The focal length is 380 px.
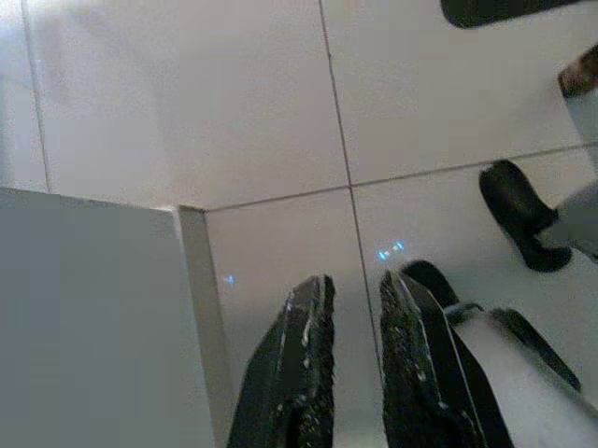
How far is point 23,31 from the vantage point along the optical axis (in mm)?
783

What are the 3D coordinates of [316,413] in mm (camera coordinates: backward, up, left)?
(-68, -35, -3)

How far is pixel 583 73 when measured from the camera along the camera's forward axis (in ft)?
1.915

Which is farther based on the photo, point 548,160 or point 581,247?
point 548,160

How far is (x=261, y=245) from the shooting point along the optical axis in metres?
0.684

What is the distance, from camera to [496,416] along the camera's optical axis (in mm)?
64

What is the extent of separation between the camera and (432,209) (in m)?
0.645

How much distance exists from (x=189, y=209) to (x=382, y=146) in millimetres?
349

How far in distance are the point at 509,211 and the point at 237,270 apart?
1.565 feet

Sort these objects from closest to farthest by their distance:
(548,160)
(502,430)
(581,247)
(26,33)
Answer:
(502,430) < (581,247) < (548,160) < (26,33)

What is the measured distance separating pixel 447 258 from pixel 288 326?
2.054ft

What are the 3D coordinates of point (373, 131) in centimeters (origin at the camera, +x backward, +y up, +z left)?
(-65.8, 15.9, -12.4)

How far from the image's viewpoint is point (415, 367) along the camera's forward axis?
7.3 centimetres

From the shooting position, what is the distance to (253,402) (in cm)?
6.8

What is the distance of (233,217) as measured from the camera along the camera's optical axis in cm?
69.7

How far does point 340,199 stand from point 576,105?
1.380 ft

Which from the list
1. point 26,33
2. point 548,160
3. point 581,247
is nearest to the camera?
point 581,247

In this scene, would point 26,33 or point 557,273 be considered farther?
point 26,33

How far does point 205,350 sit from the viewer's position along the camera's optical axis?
620mm

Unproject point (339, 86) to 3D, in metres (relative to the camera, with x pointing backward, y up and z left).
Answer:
(-0.670, 0.242, -0.067)

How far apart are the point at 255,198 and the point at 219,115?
17.1 cm

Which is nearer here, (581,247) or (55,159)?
(581,247)
